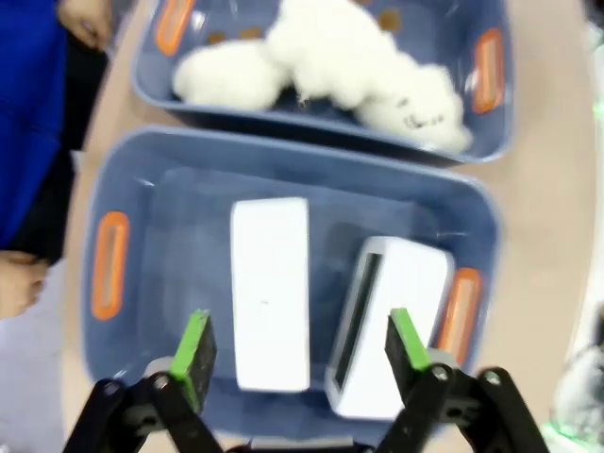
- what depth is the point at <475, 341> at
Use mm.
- 213 millimetres
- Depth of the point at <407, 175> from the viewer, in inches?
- 9 inches
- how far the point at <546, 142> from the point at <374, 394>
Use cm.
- 33 centimetres
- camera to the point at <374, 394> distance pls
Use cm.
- 22 centimetres
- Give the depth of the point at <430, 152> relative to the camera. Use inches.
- 8 inches
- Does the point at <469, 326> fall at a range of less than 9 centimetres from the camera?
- no
